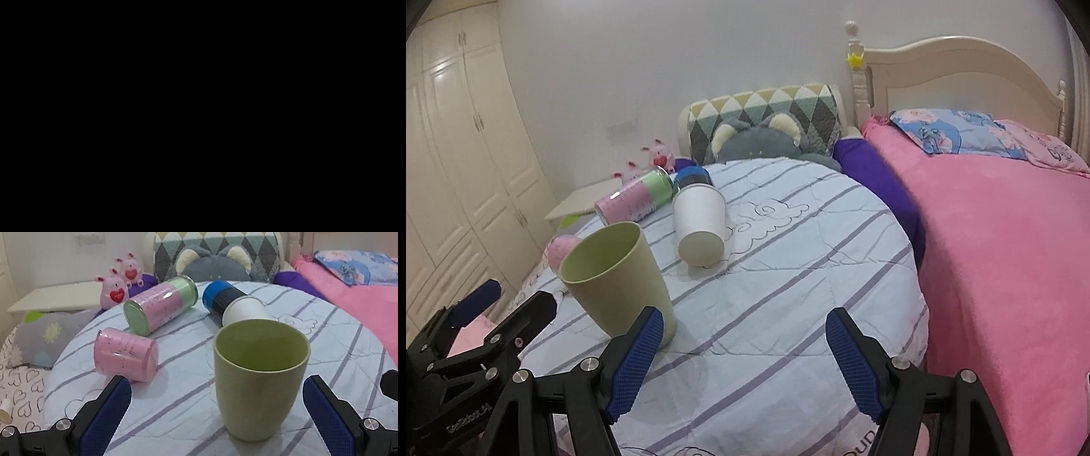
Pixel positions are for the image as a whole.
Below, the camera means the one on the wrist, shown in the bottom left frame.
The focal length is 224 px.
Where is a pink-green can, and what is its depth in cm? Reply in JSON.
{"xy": [159, 308], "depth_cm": 35.5}
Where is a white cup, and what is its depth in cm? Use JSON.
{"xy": [244, 312], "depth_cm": 31.8}
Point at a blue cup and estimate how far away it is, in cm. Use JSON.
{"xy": [220, 301], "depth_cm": 36.5}
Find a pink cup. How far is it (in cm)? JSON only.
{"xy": [126, 354], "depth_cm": 24.1}
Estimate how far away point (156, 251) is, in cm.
111.4
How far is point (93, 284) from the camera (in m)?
1.333
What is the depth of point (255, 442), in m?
0.191
